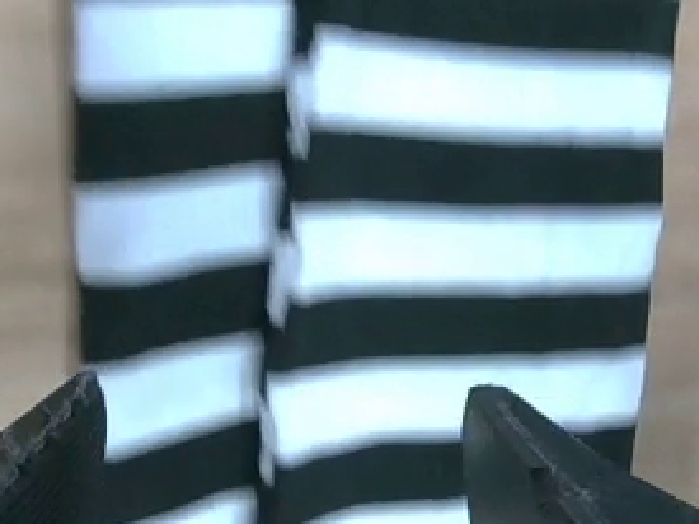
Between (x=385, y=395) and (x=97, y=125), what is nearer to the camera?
(x=97, y=125)

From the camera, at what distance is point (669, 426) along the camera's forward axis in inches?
11.82

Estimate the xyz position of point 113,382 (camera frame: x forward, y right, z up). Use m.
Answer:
(0.213, -0.051, -0.026)

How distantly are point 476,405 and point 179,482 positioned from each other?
0.106 meters

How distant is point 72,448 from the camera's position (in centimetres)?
12.4

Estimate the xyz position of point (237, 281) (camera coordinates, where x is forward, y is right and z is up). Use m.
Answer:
(0.222, -0.025, -0.004)

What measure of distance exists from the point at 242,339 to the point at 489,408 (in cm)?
10.2

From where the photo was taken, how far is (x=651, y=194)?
266 millimetres

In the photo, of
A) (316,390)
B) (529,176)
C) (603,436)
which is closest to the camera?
(316,390)

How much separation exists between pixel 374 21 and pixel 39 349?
103 millimetres

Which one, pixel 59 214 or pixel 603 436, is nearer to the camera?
pixel 59 214

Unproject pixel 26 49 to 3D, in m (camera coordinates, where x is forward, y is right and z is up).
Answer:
(0.202, -0.066, 0.043)

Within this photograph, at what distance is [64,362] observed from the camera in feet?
0.704

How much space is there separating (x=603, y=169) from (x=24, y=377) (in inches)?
5.95

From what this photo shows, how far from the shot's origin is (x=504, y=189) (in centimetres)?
24.9

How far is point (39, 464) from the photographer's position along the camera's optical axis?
109 millimetres

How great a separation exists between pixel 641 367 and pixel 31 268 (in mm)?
164

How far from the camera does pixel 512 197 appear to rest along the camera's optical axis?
250 mm

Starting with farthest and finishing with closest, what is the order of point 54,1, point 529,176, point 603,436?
point 603,436 → point 529,176 → point 54,1

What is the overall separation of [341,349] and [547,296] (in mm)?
60

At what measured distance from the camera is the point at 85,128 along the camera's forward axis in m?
0.203

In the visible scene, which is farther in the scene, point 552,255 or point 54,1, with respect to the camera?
point 552,255

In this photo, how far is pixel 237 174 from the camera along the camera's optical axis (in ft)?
0.717
